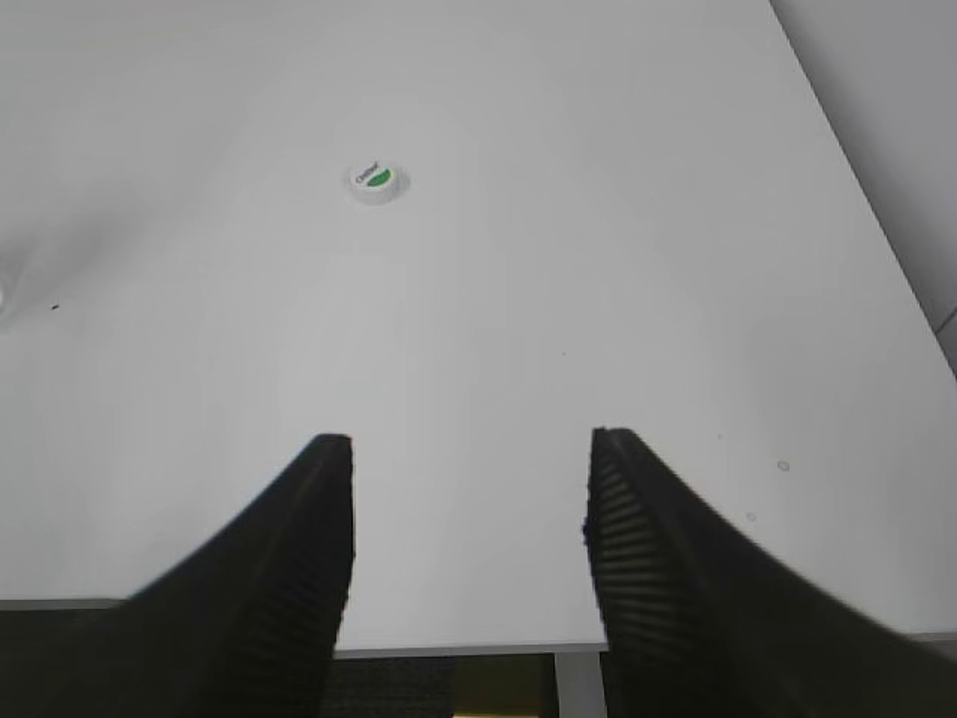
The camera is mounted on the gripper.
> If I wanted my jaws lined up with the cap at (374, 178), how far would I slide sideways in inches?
left: 2.3
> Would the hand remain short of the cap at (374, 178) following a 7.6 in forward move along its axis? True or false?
True
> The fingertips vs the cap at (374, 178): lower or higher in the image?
Lower
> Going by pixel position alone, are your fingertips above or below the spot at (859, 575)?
Above
